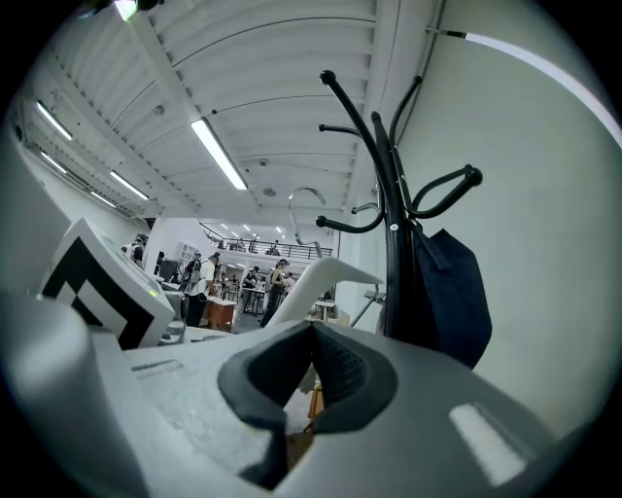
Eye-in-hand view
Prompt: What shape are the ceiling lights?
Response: Long, thin strips

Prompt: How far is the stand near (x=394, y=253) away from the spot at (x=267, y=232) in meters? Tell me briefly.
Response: Somewhere around 4.06 meters.

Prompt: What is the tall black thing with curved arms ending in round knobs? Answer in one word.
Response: Rack

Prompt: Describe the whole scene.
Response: A wide fisheye view shows a large, bright indoor workspace with a white ribbed ceiling and long strip lights. A gripper with dark jaws fills the foreground, and something dark blue hangs near a pale wall on the right. In the background, several people are standing around, with a railed upper level behind them.

